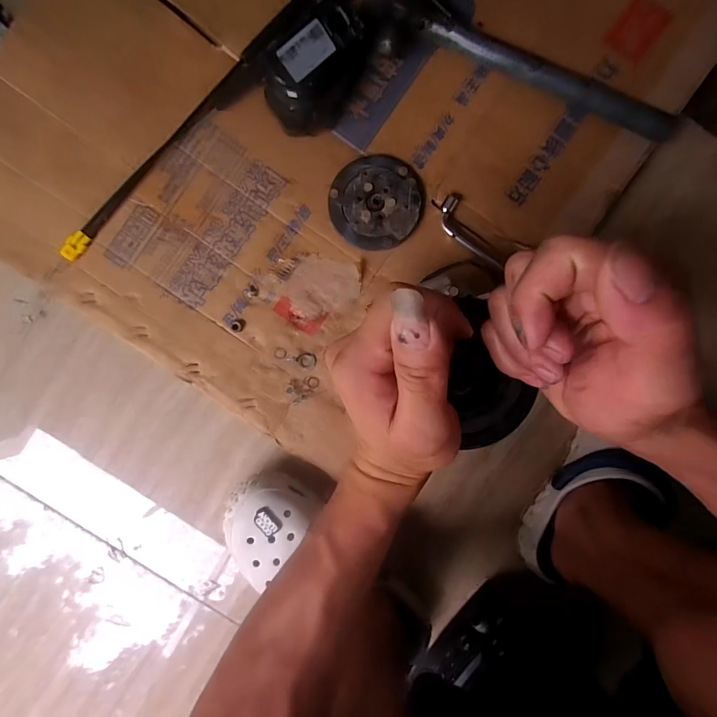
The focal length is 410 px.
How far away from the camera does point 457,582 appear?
0.488 metres

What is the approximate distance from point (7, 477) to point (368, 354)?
51.5cm

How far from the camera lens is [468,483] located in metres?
0.487

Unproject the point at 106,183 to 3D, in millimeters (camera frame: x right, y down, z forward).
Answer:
(-281, -195, 455)

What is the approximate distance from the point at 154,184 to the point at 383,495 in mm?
427

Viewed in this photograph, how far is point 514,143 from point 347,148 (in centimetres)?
18.5

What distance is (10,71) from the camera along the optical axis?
0.417m

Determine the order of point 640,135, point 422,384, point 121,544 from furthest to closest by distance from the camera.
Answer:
point 121,544 > point 640,135 > point 422,384

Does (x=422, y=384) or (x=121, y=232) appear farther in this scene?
(x=121, y=232)

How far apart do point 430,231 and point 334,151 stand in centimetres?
13.9

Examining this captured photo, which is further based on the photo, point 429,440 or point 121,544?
point 121,544

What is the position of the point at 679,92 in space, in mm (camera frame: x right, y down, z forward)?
(336, -278, 426)

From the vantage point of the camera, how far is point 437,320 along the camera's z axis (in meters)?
0.202

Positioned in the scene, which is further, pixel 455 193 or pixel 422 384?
pixel 455 193

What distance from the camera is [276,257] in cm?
46.0

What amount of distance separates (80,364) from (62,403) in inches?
2.05

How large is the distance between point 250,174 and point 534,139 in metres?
0.316

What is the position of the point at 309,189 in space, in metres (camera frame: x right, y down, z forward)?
(-0.055, -0.189, 0.457)

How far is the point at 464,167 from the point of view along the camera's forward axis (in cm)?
45.4

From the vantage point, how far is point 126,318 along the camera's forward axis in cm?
45.8

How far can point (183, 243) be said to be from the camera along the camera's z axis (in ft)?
1.504

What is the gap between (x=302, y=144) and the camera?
1.481 ft

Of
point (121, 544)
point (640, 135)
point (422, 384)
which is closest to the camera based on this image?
point (422, 384)
